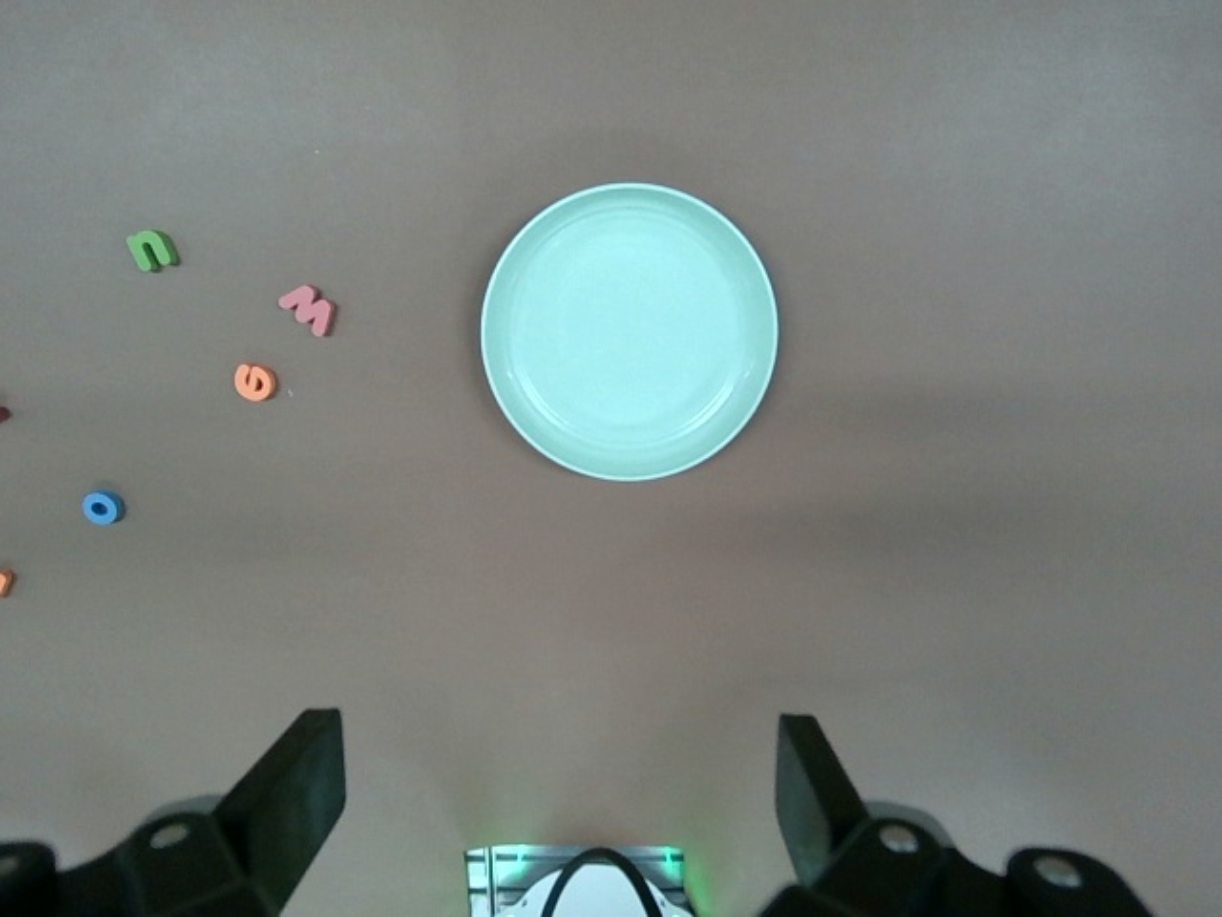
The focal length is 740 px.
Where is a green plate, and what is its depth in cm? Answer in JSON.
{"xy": [629, 331], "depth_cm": 51.2}
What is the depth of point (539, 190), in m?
0.488
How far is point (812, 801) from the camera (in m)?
0.120
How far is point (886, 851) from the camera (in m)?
0.101
